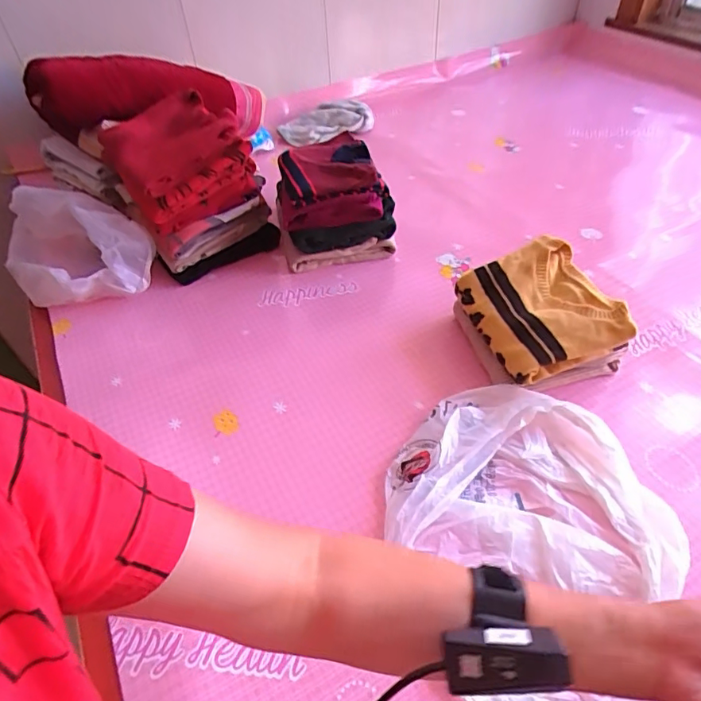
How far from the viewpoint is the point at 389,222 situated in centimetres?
100.3

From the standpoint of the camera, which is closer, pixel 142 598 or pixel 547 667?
pixel 142 598

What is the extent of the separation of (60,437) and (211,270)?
86.0 centimetres

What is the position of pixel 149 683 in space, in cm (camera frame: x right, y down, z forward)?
(-22.0, 36.6, 54.6)

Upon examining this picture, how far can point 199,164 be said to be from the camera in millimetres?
905

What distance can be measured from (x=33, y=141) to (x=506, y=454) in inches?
50.22

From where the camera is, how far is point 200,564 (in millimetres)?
267

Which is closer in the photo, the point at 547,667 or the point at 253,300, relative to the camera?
the point at 547,667

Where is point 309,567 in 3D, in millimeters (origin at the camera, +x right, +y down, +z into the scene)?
(-27, 142, 326)

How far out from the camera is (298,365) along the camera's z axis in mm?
876

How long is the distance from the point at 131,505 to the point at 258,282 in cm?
82.9

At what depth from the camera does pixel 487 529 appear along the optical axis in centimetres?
63.9

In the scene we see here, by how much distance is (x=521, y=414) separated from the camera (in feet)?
2.324

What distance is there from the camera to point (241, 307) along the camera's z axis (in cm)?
98.6

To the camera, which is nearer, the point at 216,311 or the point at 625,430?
the point at 625,430

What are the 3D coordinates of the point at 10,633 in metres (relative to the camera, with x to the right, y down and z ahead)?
(-0.142, 0.118, 0.208)

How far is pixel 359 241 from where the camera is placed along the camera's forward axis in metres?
1.033

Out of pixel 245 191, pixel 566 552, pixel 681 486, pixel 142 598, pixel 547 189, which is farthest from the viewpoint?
pixel 547 189

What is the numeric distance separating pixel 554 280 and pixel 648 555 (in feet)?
1.390

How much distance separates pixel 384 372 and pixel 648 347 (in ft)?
1.512

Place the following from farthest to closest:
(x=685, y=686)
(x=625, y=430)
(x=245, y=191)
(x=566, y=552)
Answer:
1. (x=245, y=191)
2. (x=625, y=430)
3. (x=566, y=552)
4. (x=685, y=686)

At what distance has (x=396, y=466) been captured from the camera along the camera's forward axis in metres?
0.701

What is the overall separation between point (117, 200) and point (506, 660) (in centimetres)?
111.4
